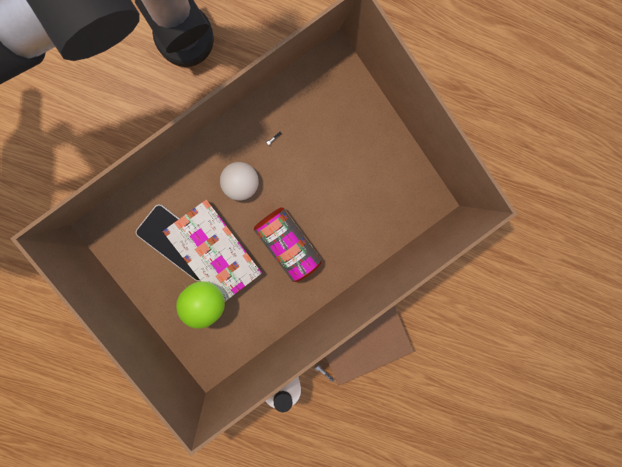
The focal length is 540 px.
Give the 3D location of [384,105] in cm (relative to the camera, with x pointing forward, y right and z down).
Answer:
(98.6, 13.4, -23.3)

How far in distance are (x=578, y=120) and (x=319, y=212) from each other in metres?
0.523

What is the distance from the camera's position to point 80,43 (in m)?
0.457

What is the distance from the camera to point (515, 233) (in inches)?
40.88

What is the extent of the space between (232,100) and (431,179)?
0.390m

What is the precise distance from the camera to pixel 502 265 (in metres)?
1.042

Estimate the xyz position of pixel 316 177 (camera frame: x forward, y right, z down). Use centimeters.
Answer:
(98.8, 1.1, -10.3)

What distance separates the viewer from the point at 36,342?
3.193ft

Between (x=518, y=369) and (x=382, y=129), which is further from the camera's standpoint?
(x=518, y=369)

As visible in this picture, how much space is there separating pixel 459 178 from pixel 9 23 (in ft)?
2.264

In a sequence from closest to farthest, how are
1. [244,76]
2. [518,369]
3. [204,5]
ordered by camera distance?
[244,76] → [204,5] → [518,369]

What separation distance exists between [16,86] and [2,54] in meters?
0.524

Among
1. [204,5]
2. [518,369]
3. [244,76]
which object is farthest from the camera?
[518,369]

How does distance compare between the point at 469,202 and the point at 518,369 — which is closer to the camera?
the point at 469,202

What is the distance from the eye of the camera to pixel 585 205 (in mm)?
1046

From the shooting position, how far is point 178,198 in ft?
3.176

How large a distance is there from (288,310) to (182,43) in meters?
0.493

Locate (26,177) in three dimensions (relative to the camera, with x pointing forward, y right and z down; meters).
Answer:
(0.943, -0.494, -0.098)

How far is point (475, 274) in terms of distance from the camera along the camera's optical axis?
1.039 m

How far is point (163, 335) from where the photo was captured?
99.1cm

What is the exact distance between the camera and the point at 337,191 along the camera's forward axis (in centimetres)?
99.4

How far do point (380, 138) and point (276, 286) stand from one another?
332 millimetres
